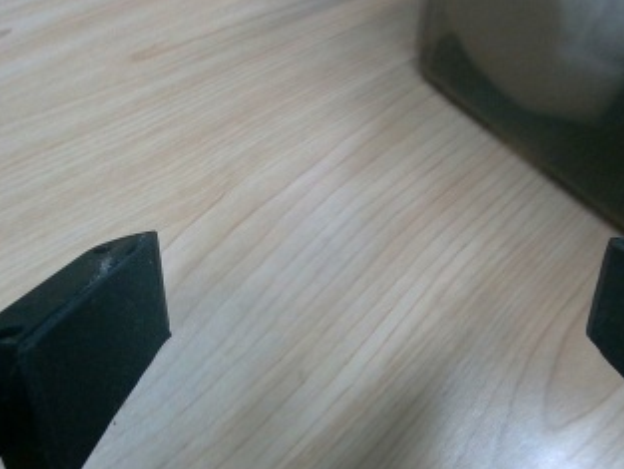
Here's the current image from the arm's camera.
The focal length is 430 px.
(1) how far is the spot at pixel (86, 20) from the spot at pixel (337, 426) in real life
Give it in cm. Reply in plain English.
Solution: ~22.2 centimetres
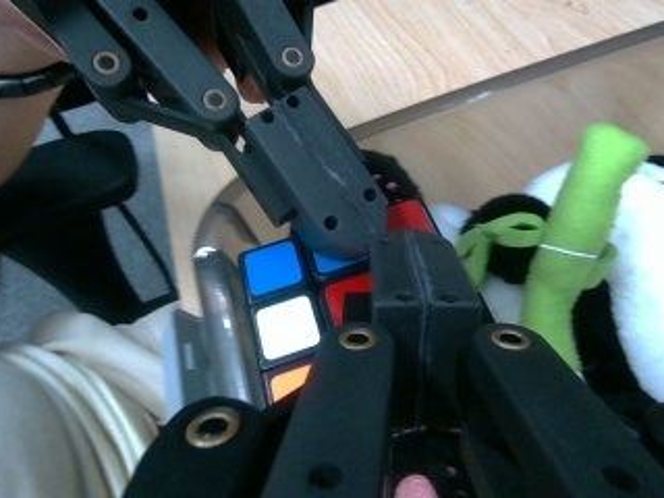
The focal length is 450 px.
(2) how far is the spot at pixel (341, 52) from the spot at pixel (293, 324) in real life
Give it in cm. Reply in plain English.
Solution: ~38.2 centimetres
